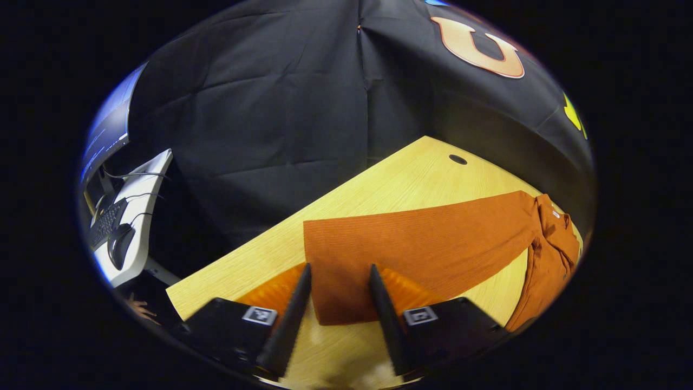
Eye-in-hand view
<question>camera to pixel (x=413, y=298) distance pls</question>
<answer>around 3 in</answer>
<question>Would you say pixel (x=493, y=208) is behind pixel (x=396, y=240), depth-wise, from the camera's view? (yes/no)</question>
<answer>yes</answer>
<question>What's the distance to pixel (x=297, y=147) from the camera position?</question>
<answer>around 21 in</answer>
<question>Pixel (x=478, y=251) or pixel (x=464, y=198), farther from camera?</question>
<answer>pixel (x=464, y=198)</answer>
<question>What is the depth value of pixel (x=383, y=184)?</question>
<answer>around 10 in</answer>
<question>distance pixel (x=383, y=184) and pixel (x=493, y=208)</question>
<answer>around 8 in</answer>
